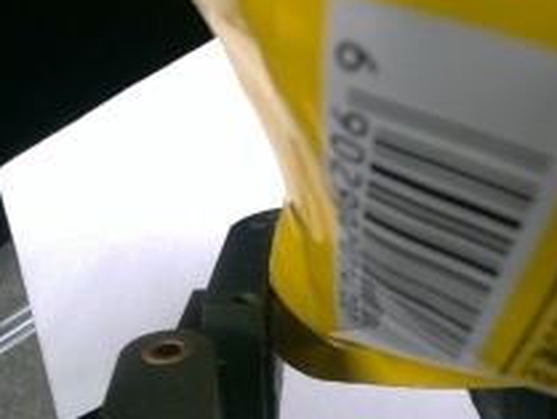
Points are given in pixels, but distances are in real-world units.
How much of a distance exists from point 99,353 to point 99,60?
0.782 m

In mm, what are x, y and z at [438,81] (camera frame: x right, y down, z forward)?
(12, -9, 42)

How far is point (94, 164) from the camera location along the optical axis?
0.362 meters

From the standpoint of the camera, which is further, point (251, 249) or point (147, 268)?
point (147, 268)

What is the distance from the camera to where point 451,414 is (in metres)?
0.194

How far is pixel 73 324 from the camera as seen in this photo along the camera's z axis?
287 mm

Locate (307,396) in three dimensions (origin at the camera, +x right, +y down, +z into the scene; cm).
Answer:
(1.2, 7.1, 21.9)

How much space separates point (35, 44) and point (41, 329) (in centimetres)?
72.6

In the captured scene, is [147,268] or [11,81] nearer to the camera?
[147,268]

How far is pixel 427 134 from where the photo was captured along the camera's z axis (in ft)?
0.148

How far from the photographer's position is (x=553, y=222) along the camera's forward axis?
44 millimetres

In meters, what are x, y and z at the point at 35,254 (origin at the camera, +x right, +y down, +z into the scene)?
(-0.133, 0.025, 0.330)

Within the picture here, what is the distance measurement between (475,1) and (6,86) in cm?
101.8

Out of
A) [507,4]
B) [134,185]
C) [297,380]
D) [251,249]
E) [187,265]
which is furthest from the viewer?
[134,185]

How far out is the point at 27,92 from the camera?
95.8cm

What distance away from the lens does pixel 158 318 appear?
0.884ft

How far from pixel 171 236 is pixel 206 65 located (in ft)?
0.448

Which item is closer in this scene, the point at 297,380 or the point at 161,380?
the point at 161,380

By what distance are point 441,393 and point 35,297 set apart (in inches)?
8.41

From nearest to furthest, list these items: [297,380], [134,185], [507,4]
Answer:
1. [507,4]
2. [297,380]
3. [134,185]

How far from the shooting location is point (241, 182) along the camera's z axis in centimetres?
30.7

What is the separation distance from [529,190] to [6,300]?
1.414 meters

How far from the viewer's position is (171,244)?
29.7cm
